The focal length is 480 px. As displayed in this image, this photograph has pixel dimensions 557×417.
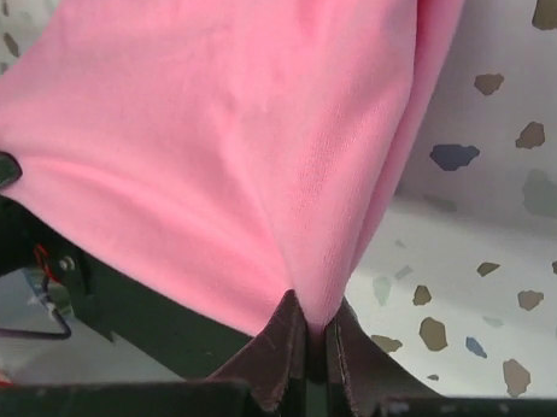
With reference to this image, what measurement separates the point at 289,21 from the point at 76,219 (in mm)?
139

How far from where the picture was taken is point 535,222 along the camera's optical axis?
17.0cm

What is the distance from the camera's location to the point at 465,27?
0.166 meters

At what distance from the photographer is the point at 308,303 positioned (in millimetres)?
118

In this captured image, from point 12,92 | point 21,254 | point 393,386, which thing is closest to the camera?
point 393,386

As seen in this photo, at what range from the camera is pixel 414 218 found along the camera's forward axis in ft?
0.672

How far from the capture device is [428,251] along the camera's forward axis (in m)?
0.205

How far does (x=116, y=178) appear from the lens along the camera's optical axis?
22.6 cm

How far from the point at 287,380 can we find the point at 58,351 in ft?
1.951

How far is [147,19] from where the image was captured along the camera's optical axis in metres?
0.238

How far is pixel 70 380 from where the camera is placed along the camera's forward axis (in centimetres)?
59.3

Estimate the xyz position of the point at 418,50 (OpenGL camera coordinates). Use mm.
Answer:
(44, 49, -148)

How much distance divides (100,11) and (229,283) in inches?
6.52

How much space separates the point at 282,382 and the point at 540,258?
0.461 feet

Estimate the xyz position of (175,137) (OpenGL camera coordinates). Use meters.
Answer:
(-0.044, 0.030, -0.213)

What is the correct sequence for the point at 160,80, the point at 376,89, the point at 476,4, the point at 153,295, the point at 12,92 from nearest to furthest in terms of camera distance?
the point at 376,89 < the point at 476,4 < the point at 160,80 < the point at 12,92 < the point at 153,295

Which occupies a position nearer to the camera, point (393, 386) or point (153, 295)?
point (393, 386)

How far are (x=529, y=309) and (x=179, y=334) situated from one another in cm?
26.8

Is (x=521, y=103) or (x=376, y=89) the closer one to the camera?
(x=376, y=89)

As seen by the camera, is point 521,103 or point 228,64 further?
point 228,64

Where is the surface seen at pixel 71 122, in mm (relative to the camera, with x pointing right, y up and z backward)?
(-98, 40, -237)

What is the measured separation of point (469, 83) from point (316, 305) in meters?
0.107

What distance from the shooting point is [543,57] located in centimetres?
15.3
